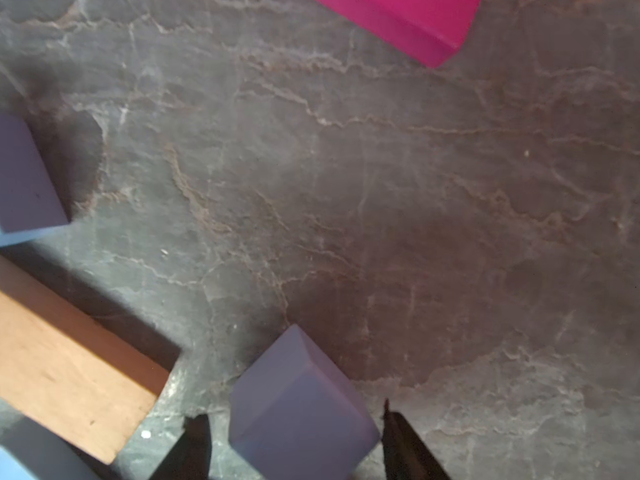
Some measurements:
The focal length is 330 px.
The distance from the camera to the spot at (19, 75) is 89 millimeters.
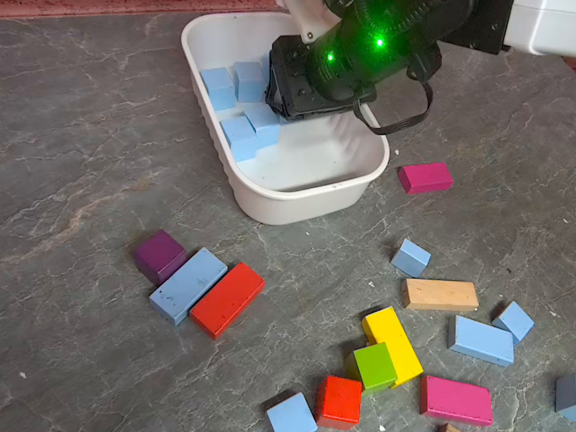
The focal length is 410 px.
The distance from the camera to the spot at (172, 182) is 426 millimeters.
